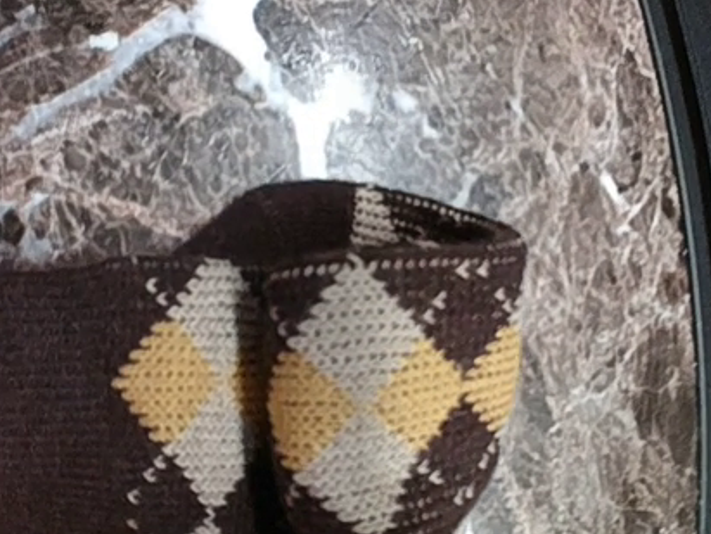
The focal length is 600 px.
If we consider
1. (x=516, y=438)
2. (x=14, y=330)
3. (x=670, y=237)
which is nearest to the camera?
(x=14, y=330)

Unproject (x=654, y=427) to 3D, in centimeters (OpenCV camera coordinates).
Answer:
(7.6, 4.2, 13.5)

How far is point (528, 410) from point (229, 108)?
3.36 inches

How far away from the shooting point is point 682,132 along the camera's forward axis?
0.473 feet

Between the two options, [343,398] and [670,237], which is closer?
[343,398]

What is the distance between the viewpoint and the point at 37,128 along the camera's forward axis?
88 millimetres

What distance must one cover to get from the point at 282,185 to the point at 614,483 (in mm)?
105

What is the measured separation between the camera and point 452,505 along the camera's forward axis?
79 millimetres

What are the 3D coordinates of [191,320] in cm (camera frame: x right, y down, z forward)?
(-2.1, 0.7, 7.5)

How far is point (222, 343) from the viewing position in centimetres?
7.7

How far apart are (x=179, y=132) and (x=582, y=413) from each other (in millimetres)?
104

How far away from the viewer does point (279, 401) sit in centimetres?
7.5

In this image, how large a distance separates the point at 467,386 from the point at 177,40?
0.08m

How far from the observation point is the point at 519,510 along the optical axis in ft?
0.39

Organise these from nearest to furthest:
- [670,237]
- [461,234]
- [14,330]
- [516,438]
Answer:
[14,330] → [461,234] → [516,438] → [670,237]

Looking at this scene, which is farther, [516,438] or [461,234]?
[516,438]

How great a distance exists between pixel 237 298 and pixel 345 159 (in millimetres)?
40

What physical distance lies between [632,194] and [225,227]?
0.10 metres

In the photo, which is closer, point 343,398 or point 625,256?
point 343,398

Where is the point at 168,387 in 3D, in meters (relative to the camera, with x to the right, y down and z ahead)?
(-0.025, 0.016, 0.075)

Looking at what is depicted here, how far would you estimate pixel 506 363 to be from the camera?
8.4 cm

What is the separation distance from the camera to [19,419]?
0.238 ft

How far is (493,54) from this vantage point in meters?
0.12
